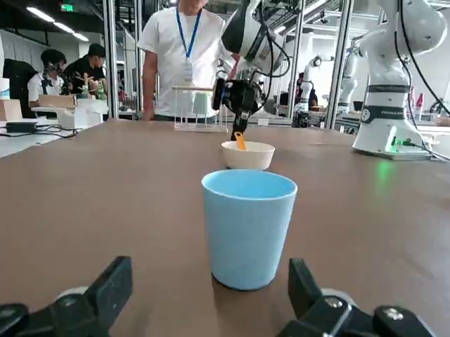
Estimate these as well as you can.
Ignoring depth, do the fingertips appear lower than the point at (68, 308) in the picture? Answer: No.
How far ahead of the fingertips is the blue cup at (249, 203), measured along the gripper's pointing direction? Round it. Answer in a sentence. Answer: The approach-axis offset between the TCP and the blue cup at (249, 203) is 3 centimetres.
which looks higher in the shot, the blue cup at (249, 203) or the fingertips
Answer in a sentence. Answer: The blue cup at (249, 203) is higher in the shot.
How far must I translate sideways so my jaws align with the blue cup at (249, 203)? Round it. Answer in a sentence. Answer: The lateral move that lines the hand up with the blue cup at (249, 203) is 2 centimetres to the right.
